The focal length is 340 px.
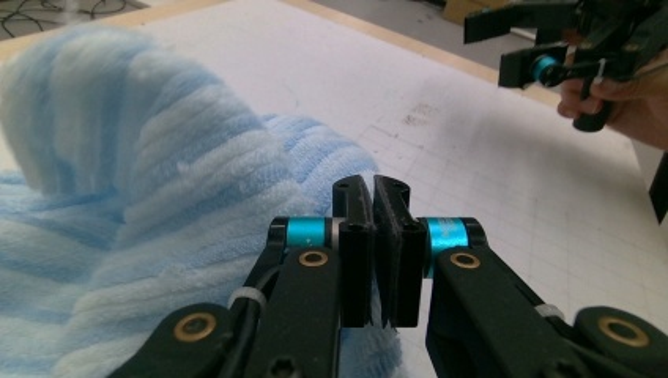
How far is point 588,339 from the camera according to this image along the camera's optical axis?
0.054m

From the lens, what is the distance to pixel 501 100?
1.277 feet

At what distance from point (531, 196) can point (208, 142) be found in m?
0.253

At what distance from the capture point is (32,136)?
0.146 metres

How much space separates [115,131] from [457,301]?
13.9 cm

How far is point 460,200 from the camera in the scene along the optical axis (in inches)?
9.90

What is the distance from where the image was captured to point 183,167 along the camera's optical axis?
123 mm

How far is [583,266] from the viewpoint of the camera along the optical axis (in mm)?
227

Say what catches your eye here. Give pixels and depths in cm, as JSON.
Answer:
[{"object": "blue towel", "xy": [148, 189], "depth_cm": 13.1}]

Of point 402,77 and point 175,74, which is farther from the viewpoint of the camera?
point 402,77

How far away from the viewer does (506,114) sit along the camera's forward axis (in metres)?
0.366

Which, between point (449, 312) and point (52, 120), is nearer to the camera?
point (449, 312)

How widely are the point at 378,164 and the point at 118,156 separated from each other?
174 millimetres

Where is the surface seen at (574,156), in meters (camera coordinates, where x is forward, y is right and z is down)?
(0.330, 0.233, -0.032)

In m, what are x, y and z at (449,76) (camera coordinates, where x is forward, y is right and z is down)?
(0.410, 0.139, -0.136)

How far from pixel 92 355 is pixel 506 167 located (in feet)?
0.985

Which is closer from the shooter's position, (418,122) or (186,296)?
(186,296)

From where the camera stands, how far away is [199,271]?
119 millimetres
